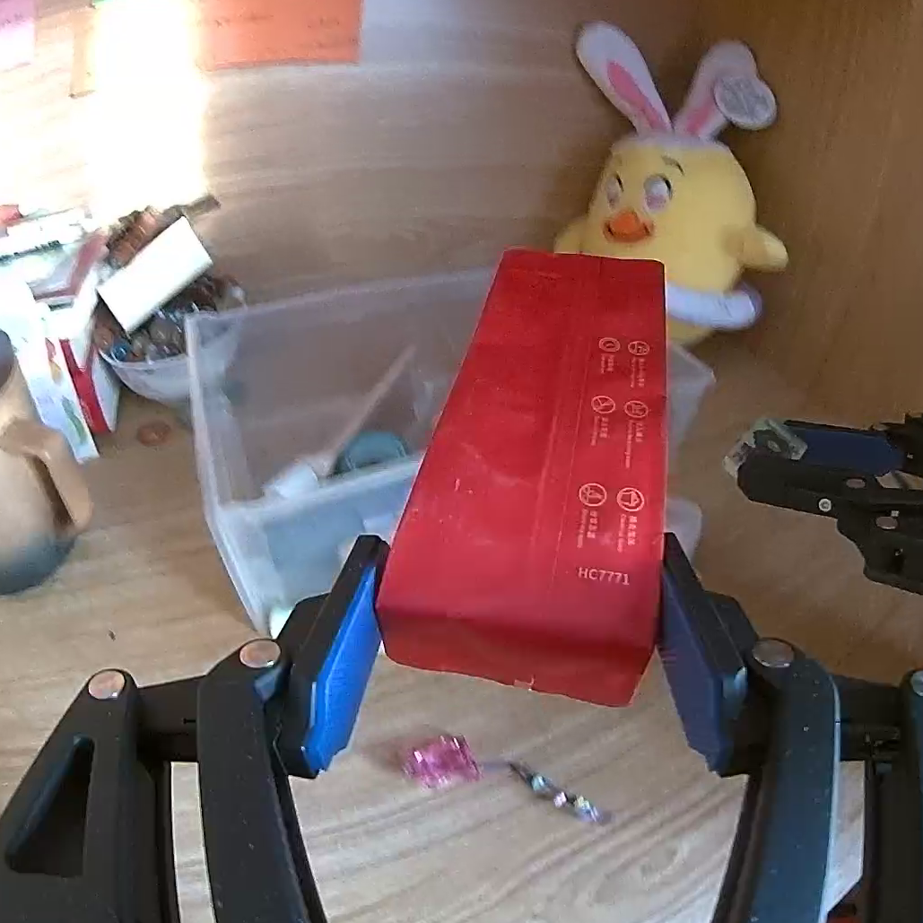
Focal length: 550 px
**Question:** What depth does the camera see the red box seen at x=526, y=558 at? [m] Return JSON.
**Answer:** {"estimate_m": 0.105}

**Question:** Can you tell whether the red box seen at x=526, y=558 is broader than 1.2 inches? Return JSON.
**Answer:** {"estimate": true}

